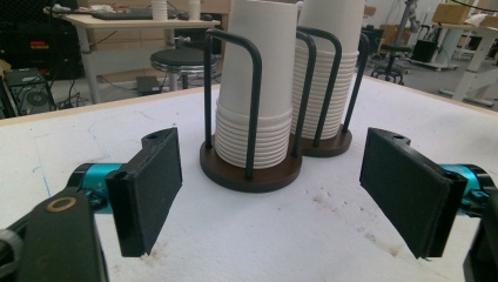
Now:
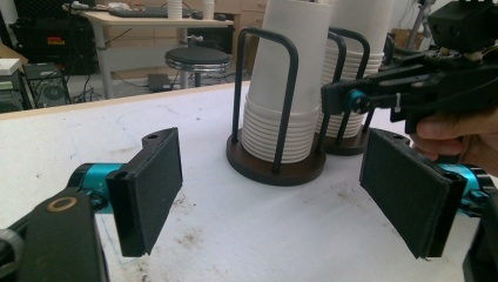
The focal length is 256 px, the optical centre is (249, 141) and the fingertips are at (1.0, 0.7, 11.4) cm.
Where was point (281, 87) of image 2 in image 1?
[248, 91]
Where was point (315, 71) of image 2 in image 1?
[284, 72]
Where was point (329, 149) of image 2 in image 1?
[306, 152]
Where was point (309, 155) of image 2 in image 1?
[285, 159]
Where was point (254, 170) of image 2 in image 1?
[226, 177]
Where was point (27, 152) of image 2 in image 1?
out of view
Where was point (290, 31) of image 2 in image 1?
[255, 33]
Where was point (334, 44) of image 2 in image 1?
[304, 44]
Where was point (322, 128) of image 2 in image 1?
[297, 130]
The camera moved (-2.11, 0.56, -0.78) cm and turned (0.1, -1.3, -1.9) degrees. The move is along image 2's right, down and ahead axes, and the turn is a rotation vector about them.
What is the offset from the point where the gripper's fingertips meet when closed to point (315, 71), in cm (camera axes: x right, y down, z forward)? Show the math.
Match in image 1: (284, 72)
Lens distortion: small
Without the rotation = (284, 72) rotated by (-0.1, 1.3, 1.9) degrees = (292, 74)
Parallax in x = 292 - 315 = -23 px
Pixels from centre = 292 - 249 = 43 px
Depth = (focal length * move right - pixels from centre * move ahead) / parallax = (256 * (-2.11) - 43 * (-0.78)) / (-23) = (-540.16 - (-33.54)) / (-23) = -506.62 / (-23) = 22.0 cm
Right of the camera = (x - centre x) * depth / focal length = (315 - 249) * 22.0 / 256 = 5.7 cm
Down from the camera = (y - centre y) * depth / focal length = (71 - 141) * 22.0 / 256 = -6.0 cm
From the fingertips = (right, down, depth) - fingertips = (5.7, -6.0, 22.0) - (1.0, 0.7, 11.4) = (4.7, -6.7, 10.6) cm
Is that point where the fingertips would close? no
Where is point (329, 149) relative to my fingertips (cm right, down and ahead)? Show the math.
Match in image 1: (306, 152)
Lens distortion: small
Without the rotation = (306, 152) rotated by (-0.1, 1.3, 1.9) degrees = (312, 154)
Parallax in x = 312 - 329 = -17 px
Pixels from centre = 312 - 249 = 63 px
Depth = (focal length * move right - pixels from centre * move ahead) / parallax = (256 * (-2.11) - 63 * (-0.78)) / (-17) = (-540.16 - (-49.14)) / (-17) = -491.02 / (-17) = 28.9 cm
Right of the camera = (x - centre x) * depth / focal length = (329 - 249) * 28.9 / 256 = 9.0 cm
Down from the camera = (y - centre y) * depth / focal length = (149 - 141) * 28.9 / 256 = 0.9 cm
From the fingertips = (right, down, depth) - fingertips = (9.0, 0.9, 28.9) - (1.0, 0.7, 11.4) = (8.0, 0.2, 17.5) cm
Is that point where the fingertips would close? no
